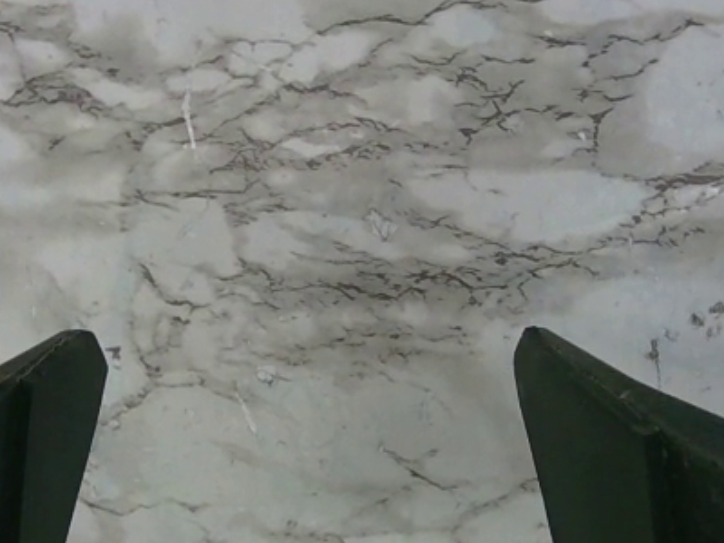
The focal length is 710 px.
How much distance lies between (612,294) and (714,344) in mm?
35

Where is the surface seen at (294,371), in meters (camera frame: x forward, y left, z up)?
(0.258, 0.025, -0.036)

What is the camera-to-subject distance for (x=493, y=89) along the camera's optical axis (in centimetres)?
23.7

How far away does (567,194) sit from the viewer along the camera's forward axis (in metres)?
0.235

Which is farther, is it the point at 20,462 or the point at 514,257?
the point at 514,257

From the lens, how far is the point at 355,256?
0.821 ft

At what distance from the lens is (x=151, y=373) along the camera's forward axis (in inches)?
10.61

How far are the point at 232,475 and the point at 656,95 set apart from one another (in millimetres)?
199

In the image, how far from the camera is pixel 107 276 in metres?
0.269

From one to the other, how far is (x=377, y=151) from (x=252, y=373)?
93 mm

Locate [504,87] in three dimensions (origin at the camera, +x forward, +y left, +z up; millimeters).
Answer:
(236, -47, 61)

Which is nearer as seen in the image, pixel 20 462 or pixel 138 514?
pixel 20 462

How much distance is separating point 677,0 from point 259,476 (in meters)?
0.216

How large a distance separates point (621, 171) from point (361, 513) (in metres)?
0.149

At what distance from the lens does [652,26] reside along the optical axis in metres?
0.226

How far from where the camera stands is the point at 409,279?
0.247 m

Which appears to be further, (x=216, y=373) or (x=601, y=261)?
(x=216, y=373)

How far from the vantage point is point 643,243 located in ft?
0.761

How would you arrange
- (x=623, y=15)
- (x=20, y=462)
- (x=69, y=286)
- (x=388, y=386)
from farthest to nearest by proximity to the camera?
(x=69, y=286) → (x=388, y=386) → (x=623, y=15) → (x=20, y=462)

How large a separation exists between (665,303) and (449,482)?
94mm

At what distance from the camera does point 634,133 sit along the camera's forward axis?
22.9cm

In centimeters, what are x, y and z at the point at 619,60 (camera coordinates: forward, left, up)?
(22.8, -8.3, 6.8)

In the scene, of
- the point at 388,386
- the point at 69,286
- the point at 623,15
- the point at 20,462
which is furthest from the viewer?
the point at 69,286
